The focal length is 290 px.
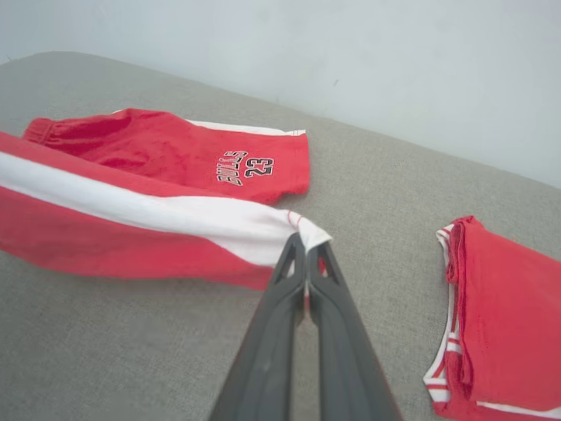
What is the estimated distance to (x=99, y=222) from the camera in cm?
17.1

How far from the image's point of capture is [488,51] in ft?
1.408

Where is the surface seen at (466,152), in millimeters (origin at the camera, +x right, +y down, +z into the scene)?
(371, -119, 537)

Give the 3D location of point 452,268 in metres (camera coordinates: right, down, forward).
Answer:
(0.156, 0.052, 0.238)

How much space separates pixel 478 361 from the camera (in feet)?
0.582

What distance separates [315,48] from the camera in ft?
1.801

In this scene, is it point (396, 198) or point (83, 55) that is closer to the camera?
point (396, 198)

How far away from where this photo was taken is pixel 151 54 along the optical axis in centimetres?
70.7

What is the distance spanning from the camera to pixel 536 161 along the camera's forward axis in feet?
1.594

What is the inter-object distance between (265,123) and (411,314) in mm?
315

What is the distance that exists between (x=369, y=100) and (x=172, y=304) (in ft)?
1.679

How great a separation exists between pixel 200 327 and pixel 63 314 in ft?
0.350

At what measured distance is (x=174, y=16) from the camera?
627 millimetres

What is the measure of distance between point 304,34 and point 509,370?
584 mm

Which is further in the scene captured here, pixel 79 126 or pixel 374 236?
pixel 79 126

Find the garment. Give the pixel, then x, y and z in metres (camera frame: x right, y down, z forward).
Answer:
(117, 205), at (-0.088, -0.002, 0.166)

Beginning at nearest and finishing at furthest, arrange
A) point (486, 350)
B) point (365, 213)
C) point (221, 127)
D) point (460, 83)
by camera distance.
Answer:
point (486, 350)
point (365, 213)
point (221, 127)
point (460, 83)

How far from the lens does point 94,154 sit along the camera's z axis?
337mm
